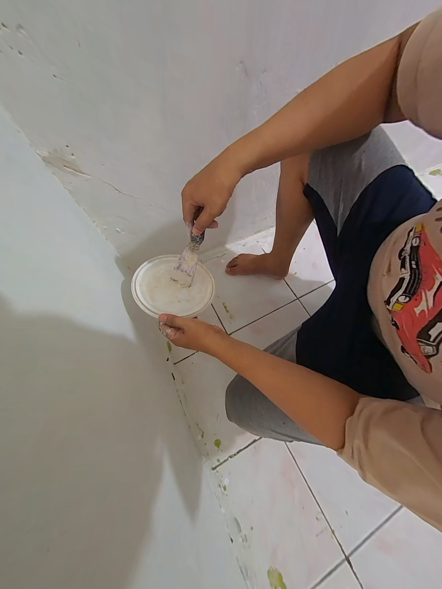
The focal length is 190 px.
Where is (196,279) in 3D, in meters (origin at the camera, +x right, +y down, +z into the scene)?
(-0.060, -0.037, 0.451)

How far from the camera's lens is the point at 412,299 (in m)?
0.244

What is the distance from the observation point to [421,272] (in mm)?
242

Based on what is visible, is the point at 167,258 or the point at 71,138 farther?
the point at 167,258

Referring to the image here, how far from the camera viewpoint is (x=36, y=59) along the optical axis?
0.768 ft

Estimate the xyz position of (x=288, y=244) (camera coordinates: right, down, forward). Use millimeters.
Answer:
(198, -146, 548)

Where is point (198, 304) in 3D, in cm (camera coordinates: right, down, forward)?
(-4.9, 2.2, 40.8)

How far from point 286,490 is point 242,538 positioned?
0.151 metres

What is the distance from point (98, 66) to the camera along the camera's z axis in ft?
0.849

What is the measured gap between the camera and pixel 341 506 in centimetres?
49.8

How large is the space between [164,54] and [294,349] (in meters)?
0.534

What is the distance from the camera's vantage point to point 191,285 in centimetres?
43.5

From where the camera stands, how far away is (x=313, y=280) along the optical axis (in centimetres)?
73.5

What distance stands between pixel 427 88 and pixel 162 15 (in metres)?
0.333

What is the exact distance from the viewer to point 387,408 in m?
0.231

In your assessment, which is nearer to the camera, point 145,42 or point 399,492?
point 399,492

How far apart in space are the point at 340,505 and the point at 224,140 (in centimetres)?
95.9

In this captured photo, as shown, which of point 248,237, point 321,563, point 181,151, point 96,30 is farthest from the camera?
point 248,237

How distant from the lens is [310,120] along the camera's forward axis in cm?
25.1

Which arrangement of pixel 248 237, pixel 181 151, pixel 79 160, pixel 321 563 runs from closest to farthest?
pixel 79 160
pixel 181 151
pixel 321 563
pixel 248 237

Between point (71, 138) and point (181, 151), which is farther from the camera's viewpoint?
point (181, 151)

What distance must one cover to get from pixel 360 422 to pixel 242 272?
0.545 m

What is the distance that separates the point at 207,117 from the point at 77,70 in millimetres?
207
